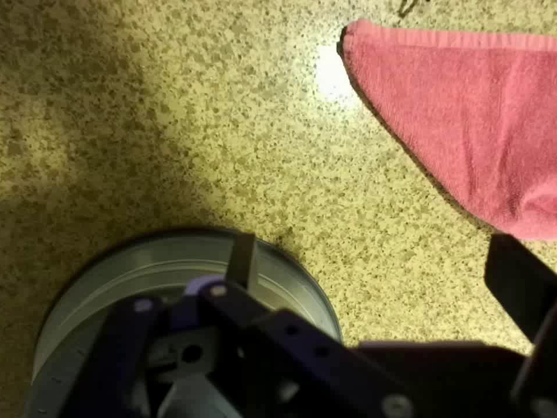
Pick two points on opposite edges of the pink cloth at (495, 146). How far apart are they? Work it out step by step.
Real size ≈ 15.6 cm
Endpoints: (490, 224), (504, 34)
Apparent size = √((504 - 490)² + (224 - 34)²) = 191 px
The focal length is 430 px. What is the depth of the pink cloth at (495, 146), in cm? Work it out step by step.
Depth = focal length · real size / apparent size = 430 · 15.6 / 191 = 35.1 cm
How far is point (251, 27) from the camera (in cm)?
32.7
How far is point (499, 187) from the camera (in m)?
0.35
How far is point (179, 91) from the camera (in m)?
0.33
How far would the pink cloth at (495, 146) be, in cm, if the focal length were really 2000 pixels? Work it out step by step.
Depth = focal length · real size / apparent size = 2000 · 15.6 / 191 = 163.4 cm
